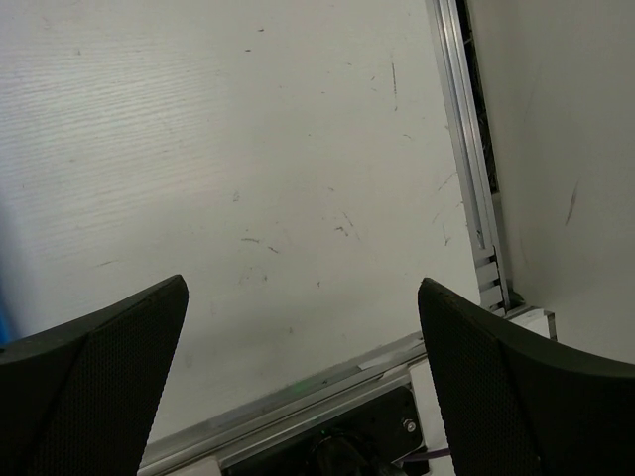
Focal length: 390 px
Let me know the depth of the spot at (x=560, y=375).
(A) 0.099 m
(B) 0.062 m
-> (B) 0.062 m
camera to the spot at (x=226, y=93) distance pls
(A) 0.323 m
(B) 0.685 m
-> (A) 0.323 m
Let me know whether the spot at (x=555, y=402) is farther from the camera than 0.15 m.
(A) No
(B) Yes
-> (A) No
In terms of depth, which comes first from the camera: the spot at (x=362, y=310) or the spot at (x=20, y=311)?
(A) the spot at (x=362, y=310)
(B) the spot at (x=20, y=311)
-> (B) the spot at (x=20, y=311)
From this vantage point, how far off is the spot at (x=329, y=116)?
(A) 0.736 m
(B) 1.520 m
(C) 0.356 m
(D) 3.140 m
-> (C) 0.356 m
